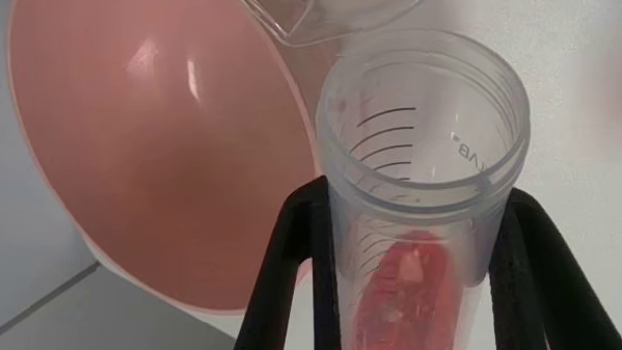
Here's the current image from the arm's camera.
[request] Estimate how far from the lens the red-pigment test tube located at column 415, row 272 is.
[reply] I'd estimate 0.109 metres.
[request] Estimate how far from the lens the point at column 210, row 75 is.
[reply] I'd estimate 0.309 metres.
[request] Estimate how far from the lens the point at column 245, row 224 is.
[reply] I'd estimate 0.308 metres.
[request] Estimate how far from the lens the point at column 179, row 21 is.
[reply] I'd estimate 0.297 metres.
